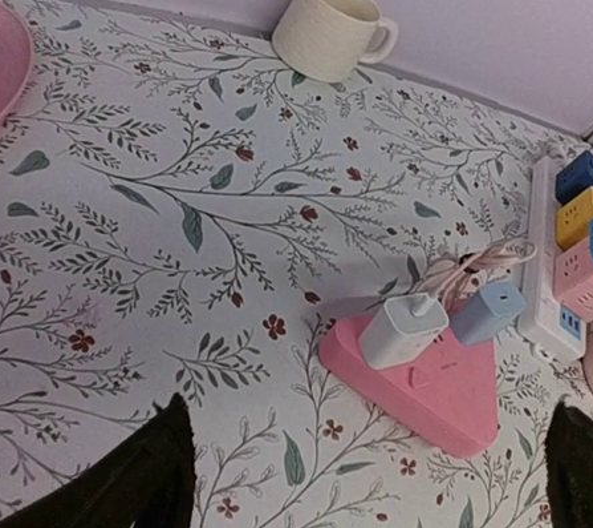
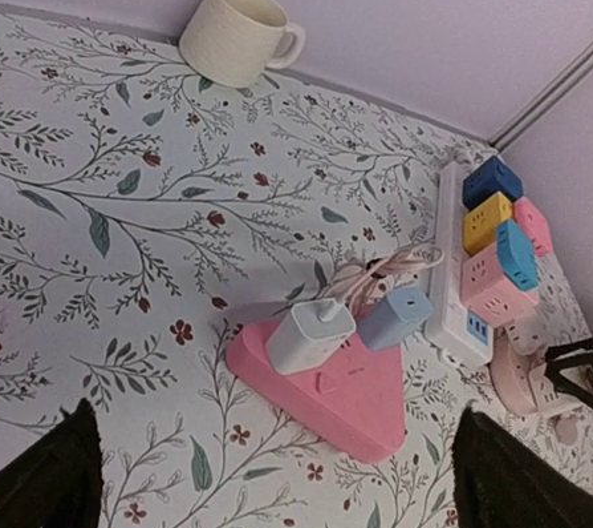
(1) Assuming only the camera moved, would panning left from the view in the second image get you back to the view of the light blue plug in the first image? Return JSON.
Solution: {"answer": "yes"}
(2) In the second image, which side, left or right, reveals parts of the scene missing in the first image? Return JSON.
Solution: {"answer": "right"}
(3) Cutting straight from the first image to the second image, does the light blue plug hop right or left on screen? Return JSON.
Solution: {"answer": "left"}
